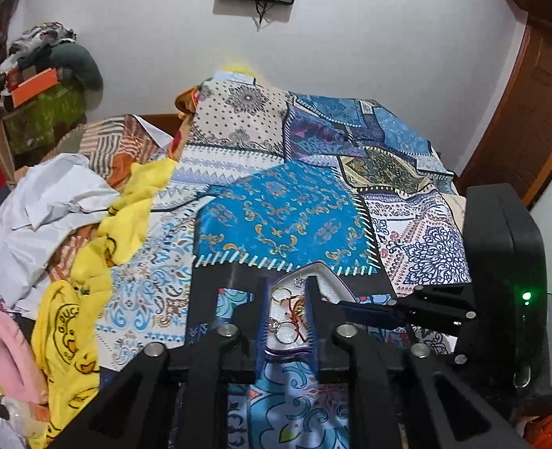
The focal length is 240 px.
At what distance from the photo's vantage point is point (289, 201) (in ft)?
1.064

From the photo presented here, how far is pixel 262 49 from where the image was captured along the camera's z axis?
3.620 feet

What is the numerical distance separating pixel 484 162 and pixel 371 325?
2.289 meters

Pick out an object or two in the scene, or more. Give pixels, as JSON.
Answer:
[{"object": "wooden door", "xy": [544, 99]}]

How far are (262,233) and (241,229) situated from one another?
0.024 meters

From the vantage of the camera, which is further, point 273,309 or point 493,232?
point 273,309

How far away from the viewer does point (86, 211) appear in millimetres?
443

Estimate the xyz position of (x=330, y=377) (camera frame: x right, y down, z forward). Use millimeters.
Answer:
(18, 52, 69)

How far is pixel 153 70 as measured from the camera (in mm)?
1075

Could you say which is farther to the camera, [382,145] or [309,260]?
[382,145]

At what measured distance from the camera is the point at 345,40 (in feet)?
3.535

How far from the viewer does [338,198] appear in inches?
13.93

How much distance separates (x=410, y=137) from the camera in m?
0.698

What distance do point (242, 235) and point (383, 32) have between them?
1.556m

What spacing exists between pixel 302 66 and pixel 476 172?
1.772 metres

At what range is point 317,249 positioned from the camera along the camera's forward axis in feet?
0.931

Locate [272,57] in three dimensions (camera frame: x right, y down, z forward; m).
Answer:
(-0.034, -0.950, 1.150)

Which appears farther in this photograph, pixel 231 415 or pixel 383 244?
pixel 383 244
